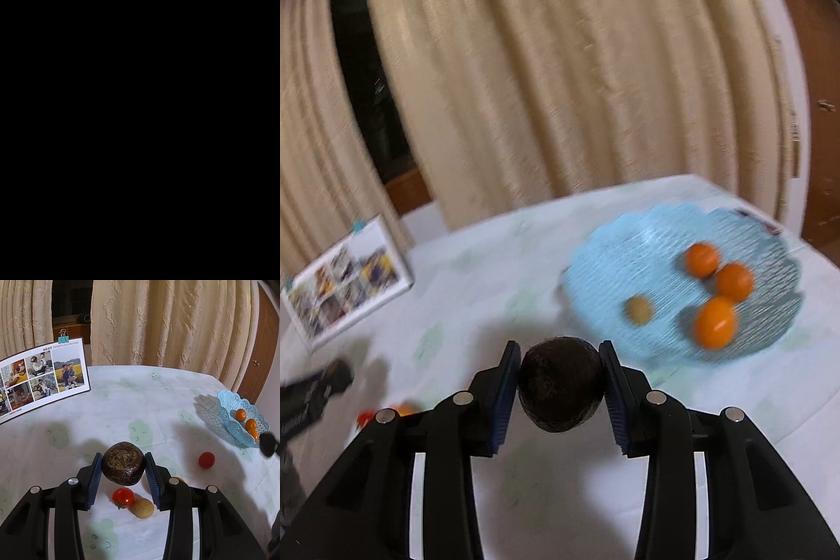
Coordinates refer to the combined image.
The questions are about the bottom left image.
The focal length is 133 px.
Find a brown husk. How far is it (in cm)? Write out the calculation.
Pixel: (123, 463)
Opposite edges: (104, 453), (143, 473)
Apparent span = sqrt((143 - 104)^2 + (473 - 453)^2) = 44 px
True span ≈ 3.7 cm
Distance from the camera = focal length * true span / apparent span = 133 * 3.7 / 44 = 11.2 cm
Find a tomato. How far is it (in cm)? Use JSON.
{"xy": [123, 497], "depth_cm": 13.5}
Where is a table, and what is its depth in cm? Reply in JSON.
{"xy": [103, 413], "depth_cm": 27.0}
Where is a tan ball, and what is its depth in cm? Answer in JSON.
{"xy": [143, 508], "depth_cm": 12.8}
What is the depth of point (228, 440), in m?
0.234
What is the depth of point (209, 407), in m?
0.323
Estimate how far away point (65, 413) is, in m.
0.263
